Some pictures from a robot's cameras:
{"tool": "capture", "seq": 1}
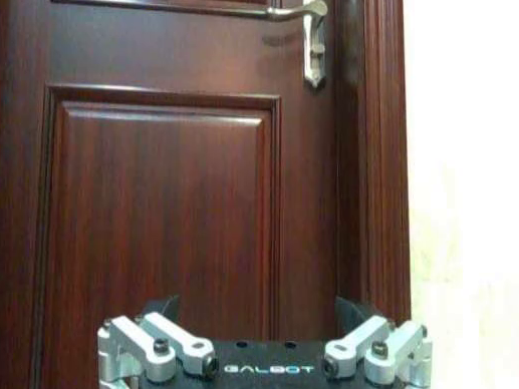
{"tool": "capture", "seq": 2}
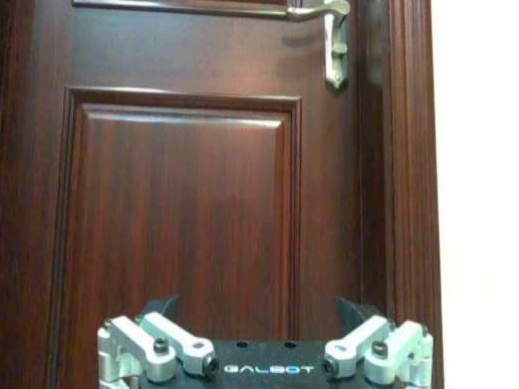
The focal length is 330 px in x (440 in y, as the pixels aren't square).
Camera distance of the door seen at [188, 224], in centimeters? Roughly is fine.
60 centimeters or so.
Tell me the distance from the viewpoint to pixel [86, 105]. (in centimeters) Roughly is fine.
Roughly 60 centimeters.
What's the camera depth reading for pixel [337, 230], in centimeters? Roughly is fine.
Around 62 centimeters.
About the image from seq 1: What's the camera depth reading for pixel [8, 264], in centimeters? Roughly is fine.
Maybe 55 centimeters.
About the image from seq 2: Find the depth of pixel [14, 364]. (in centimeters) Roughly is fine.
I'd estimate 54 centimeters.
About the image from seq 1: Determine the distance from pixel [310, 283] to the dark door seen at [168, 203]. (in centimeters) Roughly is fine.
The distance is about 29 centimeters.
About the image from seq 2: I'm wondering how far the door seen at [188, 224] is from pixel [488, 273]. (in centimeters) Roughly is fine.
Straight line: 50 centimeters.
